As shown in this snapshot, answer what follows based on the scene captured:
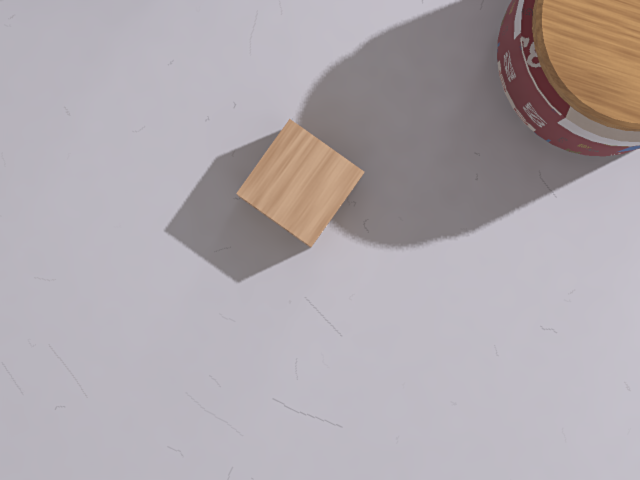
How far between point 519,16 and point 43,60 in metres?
0.217

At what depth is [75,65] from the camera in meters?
0.812

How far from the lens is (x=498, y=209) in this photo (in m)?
0.813

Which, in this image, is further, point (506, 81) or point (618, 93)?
point (506, 81)

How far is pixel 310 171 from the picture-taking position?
0.774 metres

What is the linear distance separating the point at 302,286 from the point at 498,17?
0.146 meters

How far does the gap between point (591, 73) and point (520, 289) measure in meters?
0.142

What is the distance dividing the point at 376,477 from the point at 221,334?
0.092 metres

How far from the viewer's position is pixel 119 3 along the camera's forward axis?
813 millimetres

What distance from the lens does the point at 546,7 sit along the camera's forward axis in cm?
70.0

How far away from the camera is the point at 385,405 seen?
81.1cm

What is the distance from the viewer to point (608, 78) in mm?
699

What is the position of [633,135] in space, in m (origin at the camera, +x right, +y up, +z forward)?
(0.121, 0.040, 0.717)

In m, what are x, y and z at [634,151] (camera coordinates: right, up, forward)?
(0.138, 0.039, 0.814)

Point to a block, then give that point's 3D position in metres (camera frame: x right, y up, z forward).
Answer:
(300, 183), at (-0.008, 0.024, 0.774)

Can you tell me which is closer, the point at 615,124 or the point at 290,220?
the point at 615,124

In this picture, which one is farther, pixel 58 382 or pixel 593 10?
pixel 58 382

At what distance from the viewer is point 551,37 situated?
69.9 cm
